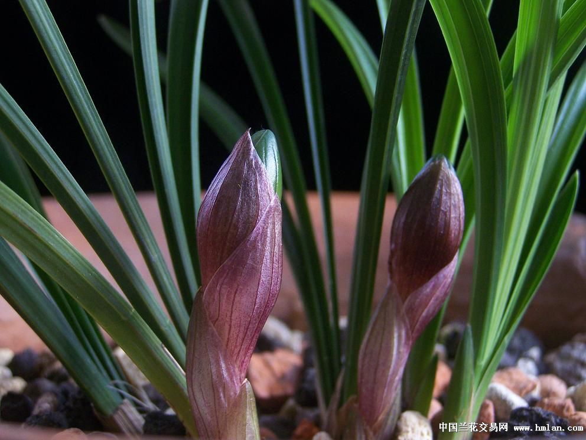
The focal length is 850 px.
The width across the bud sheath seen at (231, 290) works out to 1.1 cm.
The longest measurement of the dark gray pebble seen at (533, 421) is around 1.3 cm.
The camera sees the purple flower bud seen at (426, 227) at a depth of 13.4 cm.
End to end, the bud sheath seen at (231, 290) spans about 4.6 cm.
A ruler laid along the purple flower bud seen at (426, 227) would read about 2.3 cm.
